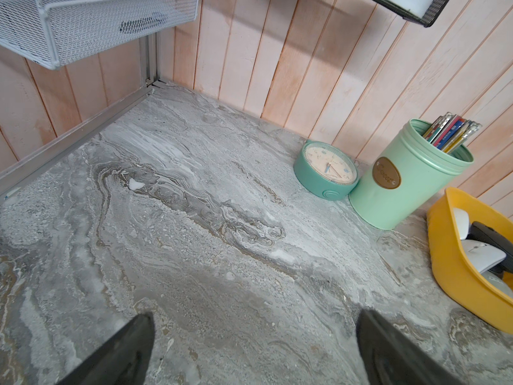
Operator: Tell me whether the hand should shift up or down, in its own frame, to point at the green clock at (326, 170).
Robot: down
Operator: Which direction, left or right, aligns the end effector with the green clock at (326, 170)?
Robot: right
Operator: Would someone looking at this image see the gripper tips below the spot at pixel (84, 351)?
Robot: no
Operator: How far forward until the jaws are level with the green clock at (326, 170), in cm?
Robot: 31.5 cm
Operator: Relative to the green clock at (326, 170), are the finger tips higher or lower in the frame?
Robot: lower
